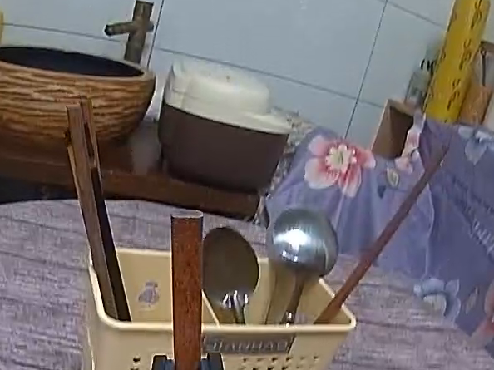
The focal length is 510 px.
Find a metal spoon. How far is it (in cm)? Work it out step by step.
Location: (299, 242)
Opposite edges: (270, 265), (333, 266)
Size in the image = √((333 − 270)² + (266 − 265)²) = 63 px
Physical size ≈ 4.0 cm
Distance = focal length × physical size ÷ size in the image = 510 × 4.0 ÷ 63 = 32.4 cm
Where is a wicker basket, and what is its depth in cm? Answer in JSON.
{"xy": [17, 100], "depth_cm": 82.0}
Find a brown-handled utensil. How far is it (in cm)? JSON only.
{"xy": [188, 227], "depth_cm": 10.9}
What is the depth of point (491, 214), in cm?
93.8
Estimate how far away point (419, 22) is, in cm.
127.8
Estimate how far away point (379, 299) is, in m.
0.63
